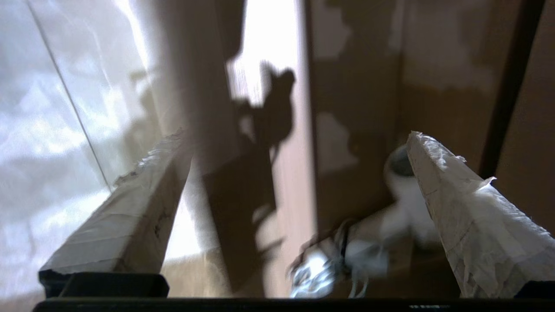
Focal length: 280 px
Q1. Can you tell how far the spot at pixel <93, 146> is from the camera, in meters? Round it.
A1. around 0.27 meters

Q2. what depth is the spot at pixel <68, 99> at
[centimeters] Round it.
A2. around 25 centimeters

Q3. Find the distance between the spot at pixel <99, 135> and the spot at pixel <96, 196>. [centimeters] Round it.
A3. around 7 centimeters

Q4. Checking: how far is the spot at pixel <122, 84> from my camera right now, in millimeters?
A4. around 255 millimeters

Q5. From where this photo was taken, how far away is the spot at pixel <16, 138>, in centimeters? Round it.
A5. around 25 centimeters

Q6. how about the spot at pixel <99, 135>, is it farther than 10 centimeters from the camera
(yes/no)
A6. yes

